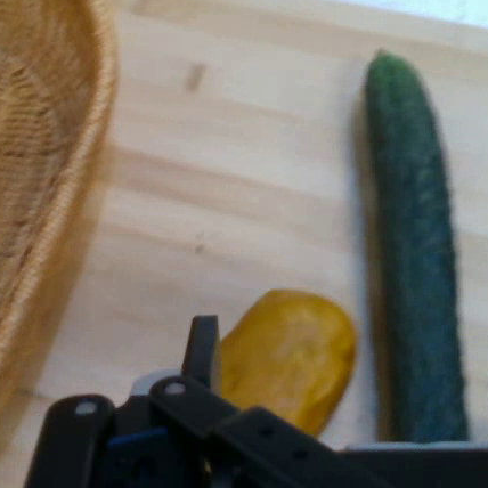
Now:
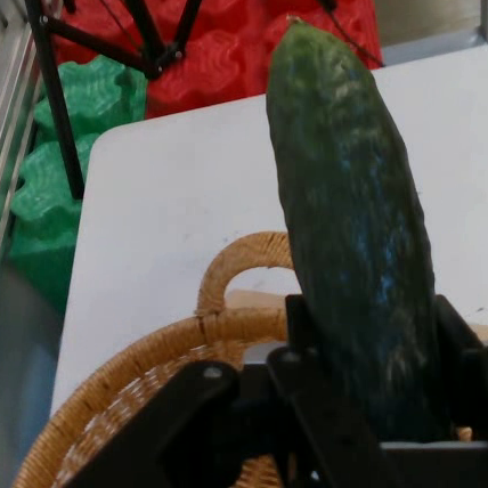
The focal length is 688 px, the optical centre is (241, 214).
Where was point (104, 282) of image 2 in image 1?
out of view
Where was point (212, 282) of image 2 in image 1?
out of view
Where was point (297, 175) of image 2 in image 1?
moved
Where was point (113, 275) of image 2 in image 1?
out of view
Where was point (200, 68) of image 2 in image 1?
out of view
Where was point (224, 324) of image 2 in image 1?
out of view
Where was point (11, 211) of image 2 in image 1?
out of view
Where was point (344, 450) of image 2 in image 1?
on the gripper
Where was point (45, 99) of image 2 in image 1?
out of view
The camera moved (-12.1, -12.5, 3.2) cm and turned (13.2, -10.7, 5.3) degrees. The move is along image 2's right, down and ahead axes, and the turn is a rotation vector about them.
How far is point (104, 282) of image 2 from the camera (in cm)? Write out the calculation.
Same point in image 1: out of view, so can't triangulate
Depth ≈ 59.3 cm
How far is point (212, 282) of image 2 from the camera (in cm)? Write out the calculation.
Same point in image 1: out of view, so can't triangulate
Depth ≈ 41.5 cm
